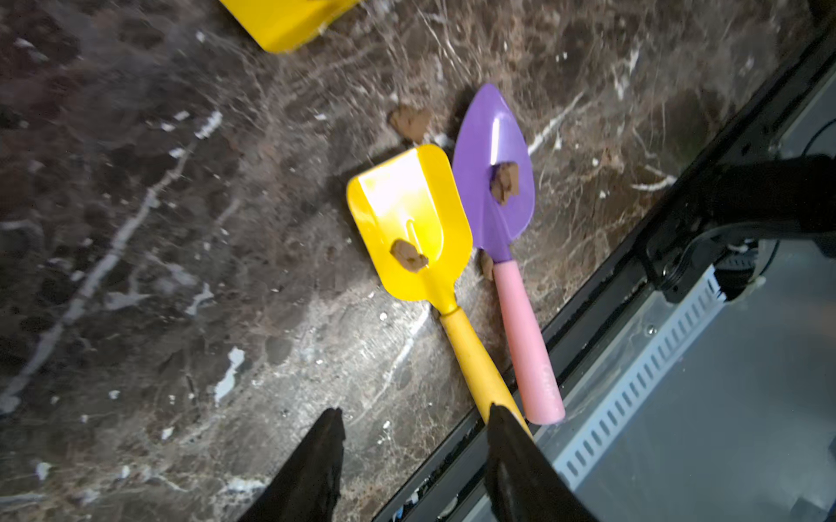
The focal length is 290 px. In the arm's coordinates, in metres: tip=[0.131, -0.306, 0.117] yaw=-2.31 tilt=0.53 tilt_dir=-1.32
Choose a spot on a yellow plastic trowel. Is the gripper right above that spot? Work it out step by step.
Yellow plastic trowel: at (283, 24)
Where the gripper would land: (363, 329)
Gap right in the picture ≈ -0.045 m
Gap up in the picture ≈ 0.166 m
Picture right, in the arm's axes = (cos(yaw), sin(yaw)) = (cos(-2.31), sin(-2.31)) = (-0.674, -0.739)
Picture up, in the arm's axes = (-sin(yaw), cos(yaw)) = (0.739, -0.674)
Move = gap right × picture right + gap up × picture up = -0.045 × (-0.674, -0.739) + 0.166 × (0.739, -0.674) = (0.153, -0.079) m
Target = tip + move = (0.131, -0.306) + (0.153, -0.079) = (0.284, -0.385) m
Length of the move = √(0.153² + (-0.079)²) = 0.172 m
Lined up (within 0.02 m)? 0.172 ≥ 0.02, so no
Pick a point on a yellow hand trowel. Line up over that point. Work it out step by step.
Yellow hand trowel: at (405, 203)
Where the gripper would land: (363, 329)
Gap right in the picture ≈ 0.026 m
Gap up in the picture ≈ 0.078 m
Picture right, in the arm's axes = (cos(yaw), sin(yaw)) = (cos(-2.31), sin(-2.31)) = (-0.674, -0.739)
Picture up, in the arm's axes = (-sin(yaw), cos(yaw)) = (0.739, -0.674)
Move = gap right × picture right + gap up × picture up = 0.026 × (-0.674, -0.739) + 0.078 × (0.739, -0.674) = (0.040, -0.072) m
Target = tip + move = (0.131, -0.306) + (0.040, -0.072) = (0.171, -0.378) m
Length of the move = √(0.040² + (-0.072)²) = 0.082 m
Lined up before moving (within 0.02 m)? 0.082 ≥ 0.02, so no
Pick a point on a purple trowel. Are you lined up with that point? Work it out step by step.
Purple trowel: at (492, 142)
Where the gripper would land: (363, 329)
Gap right in the picture ≈ 0.089 m
Gap up in the picture ≈ 0.119 m
Picture right, in the arm's axes = (cos(yaw), sin(yaw)) = (cos(-2.31), sin(-2.31)) = (-0.674, -0.739)
Picture up, in the arm's axes = (-sin(yaw), cos(yaw)) = (0.739, -0.674)
Move = gap right × picture right + gap up × picture up = 0.089 × (-0.674, -0.739) + 0.119 × (0.739, -0.674) = (0.028, -0.146) m
Target = tip + move = (0.131, -0.306) + (0.028, -0.146) = (0.159, -0.452) m
Length of the move = √(0.028² + (-0.146)²) = 0.149 m
Lined up (within 0.02 m)? 0.149 ≥ 0.02, so no
